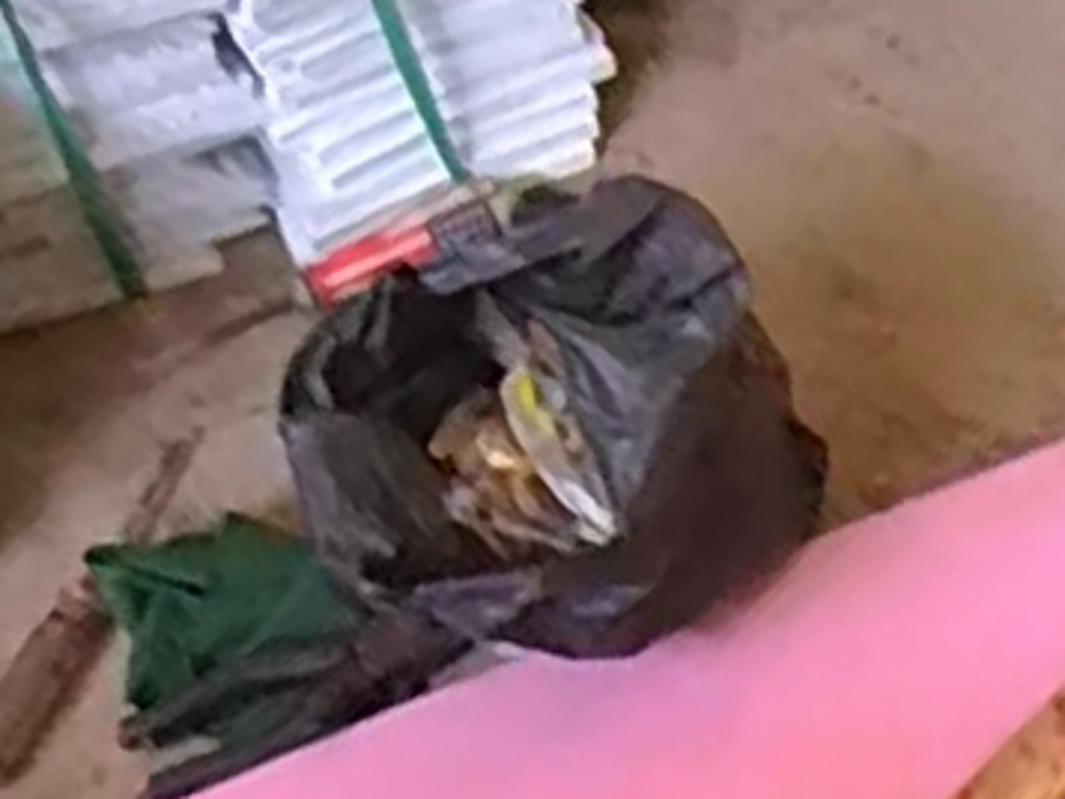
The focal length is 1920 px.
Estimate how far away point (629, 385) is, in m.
0.655
